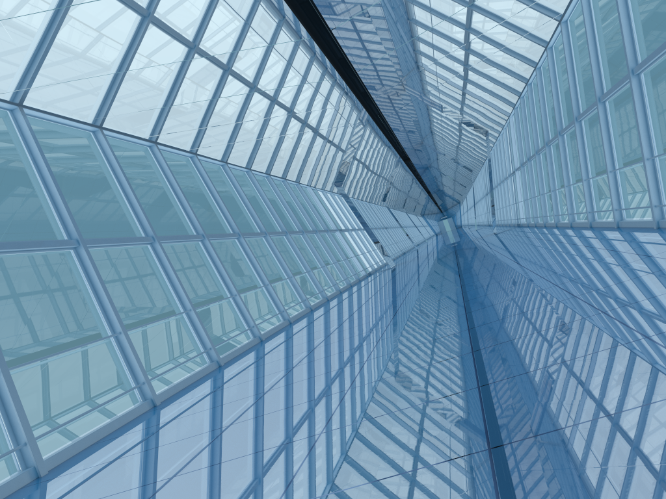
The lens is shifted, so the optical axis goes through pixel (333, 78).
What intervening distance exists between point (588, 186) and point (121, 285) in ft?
108

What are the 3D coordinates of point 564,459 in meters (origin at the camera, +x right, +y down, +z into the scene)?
(0.87, 1.43, 2.06)

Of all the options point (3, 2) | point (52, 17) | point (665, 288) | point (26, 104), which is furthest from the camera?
point (26, 104)

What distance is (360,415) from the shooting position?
3493 mm

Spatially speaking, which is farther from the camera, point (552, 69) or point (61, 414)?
point (61, 414)

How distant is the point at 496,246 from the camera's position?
50.5 ft

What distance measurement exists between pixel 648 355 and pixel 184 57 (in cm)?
572

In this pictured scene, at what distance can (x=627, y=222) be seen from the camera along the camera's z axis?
928cm

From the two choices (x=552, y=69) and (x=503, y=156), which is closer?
(x=552, y=69)

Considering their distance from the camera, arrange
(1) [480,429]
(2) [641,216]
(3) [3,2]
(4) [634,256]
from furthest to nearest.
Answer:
(2) [641,216] → (4) [634,256] → (3) [3,2] → (1) [480,429]

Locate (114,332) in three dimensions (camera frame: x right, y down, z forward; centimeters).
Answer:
(-280, 326, 705)

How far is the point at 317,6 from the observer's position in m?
6.11

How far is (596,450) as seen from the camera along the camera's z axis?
2.05 metres

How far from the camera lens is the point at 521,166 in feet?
71.3

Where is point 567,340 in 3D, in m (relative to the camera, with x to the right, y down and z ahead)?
(1.56, 1.74, 3.66)

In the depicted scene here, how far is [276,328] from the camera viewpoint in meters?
11.5

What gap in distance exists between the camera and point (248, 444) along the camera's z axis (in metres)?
3.67

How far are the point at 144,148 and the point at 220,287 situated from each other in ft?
44.9

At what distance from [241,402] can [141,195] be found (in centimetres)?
3474

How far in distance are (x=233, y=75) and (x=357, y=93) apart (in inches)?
122

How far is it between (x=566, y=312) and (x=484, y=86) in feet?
36.4

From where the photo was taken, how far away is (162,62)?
23.3 feet

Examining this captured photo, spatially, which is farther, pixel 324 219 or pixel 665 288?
pixel 324 219
